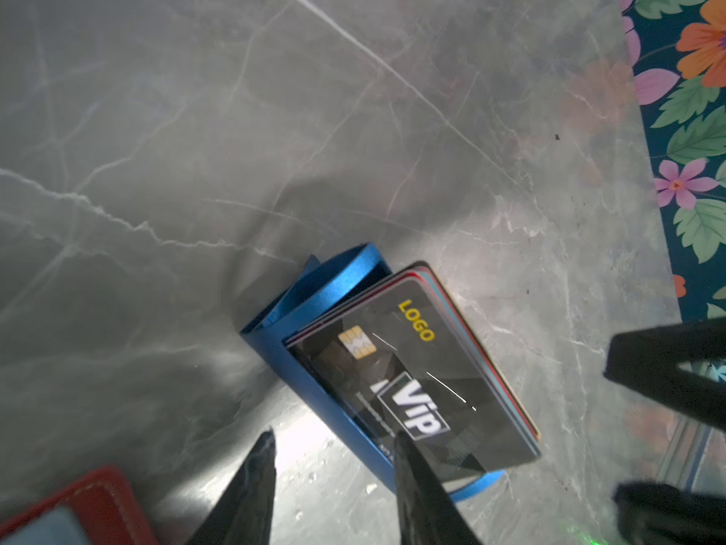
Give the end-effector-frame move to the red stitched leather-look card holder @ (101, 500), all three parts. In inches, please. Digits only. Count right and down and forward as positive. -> (-2.9, 0.5, -0.4)
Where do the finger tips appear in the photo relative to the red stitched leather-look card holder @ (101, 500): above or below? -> above
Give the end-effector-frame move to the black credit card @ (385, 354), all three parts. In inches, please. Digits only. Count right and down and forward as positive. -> (0.5, -0.9, 0.6)
